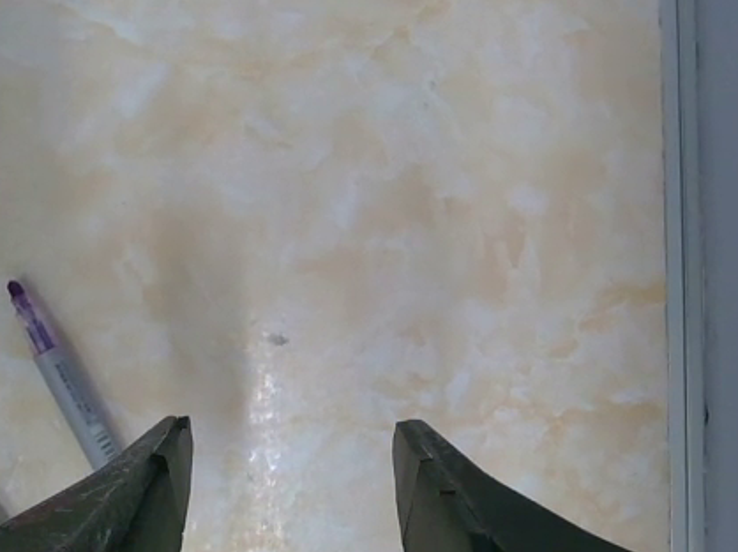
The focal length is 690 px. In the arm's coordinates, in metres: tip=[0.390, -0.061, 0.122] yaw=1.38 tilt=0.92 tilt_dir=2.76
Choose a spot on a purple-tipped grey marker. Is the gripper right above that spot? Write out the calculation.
Purple-tipped grey marker: at (59, 371)
Going straight down, the gripper lands at: (228, 398)
Offset right in the picture ≈ -0.058 m
Offset up in the picture ≈ 0.010 m
Picture right, in the arm's axes = (cos(yaw), sin(yaw)) = (cos(1.38), sin(1.38)) = (0.190, 0.982)
Picture up, in the arm's axes = (-sin(yaw), cos(yaw)) = (-0.982, 0.190)
Move = offset right · picture right + offset up · picture up = -0.058 · (0.190, 0.982) + 0.010 · (-0.982, 0.190) = (-0.021, -0.055) m
New position = tip + move = (0.390, -0.061) + (-0.021, -0.055) = (0.369, -0.116) m
Length of the move = √((-0.021)² + (-0.055)²) = 0.059 m
Lined up (within 0.02 m)? 0.059 ≥ 0.02, so no
